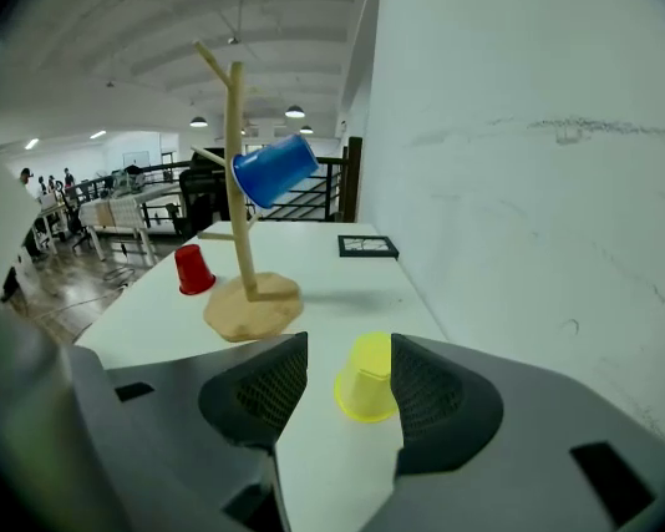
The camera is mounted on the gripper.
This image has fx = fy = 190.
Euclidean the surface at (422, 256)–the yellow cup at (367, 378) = 0.267 m
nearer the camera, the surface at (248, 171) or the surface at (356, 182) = the surface at (248, 171)
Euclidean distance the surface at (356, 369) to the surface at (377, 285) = 0.226 m
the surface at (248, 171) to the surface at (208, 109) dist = 5.885 m
